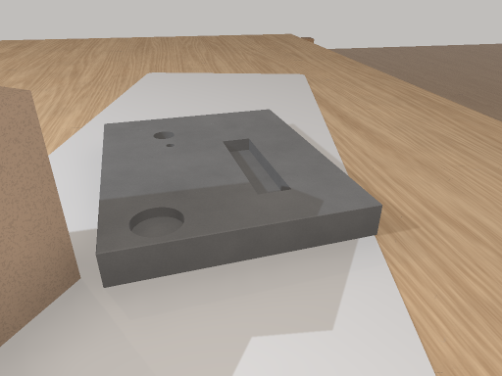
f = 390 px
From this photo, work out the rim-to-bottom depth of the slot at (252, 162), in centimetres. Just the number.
1.0
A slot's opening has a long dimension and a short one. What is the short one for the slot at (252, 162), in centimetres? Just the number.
2.2
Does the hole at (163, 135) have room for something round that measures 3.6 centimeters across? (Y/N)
N
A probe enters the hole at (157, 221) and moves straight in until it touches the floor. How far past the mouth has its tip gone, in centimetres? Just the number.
0.6
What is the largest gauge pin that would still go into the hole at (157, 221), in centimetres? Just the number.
2.9
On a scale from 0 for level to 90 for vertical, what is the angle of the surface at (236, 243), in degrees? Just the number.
90
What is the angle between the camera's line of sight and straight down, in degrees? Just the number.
62
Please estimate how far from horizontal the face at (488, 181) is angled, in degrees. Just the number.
0
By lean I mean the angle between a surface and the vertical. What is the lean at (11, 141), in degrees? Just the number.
0
